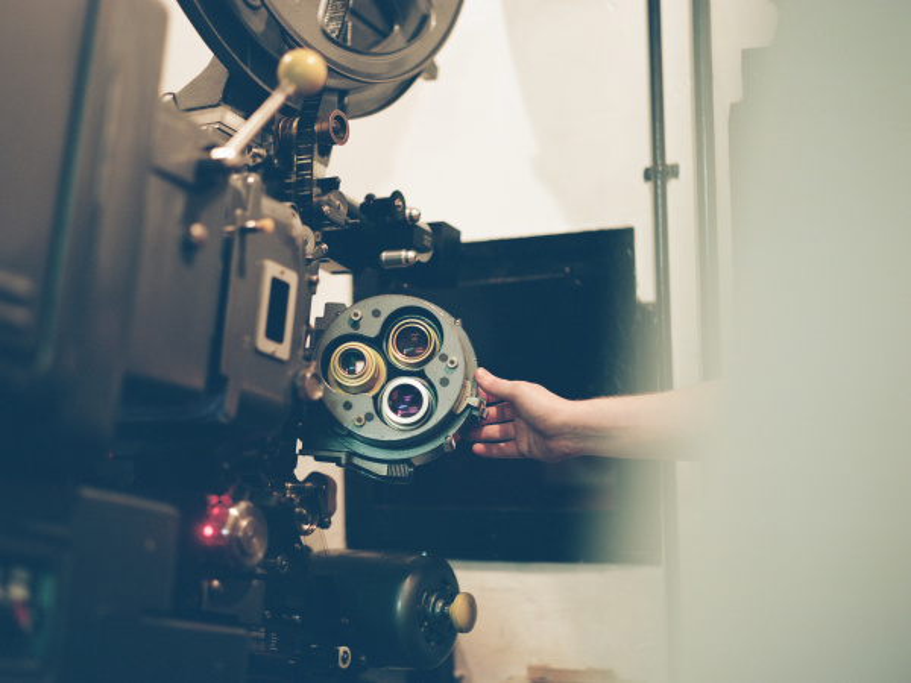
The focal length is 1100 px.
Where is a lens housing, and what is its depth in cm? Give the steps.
Position in the image: (406, 402)
Opposite edges: (381, 416), (428, 389)
Size in the image = sqrt((428 - 381)^2 + (416 - 389)^2) = 54 px
Actual size ≈ 6.5 cm
Distance = focal length * actual size / size in the image = 1100 * 6.5 / 54 = 132.4 cm
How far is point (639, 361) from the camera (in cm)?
171.5
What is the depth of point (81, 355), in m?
0.93
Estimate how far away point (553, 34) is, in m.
1.90
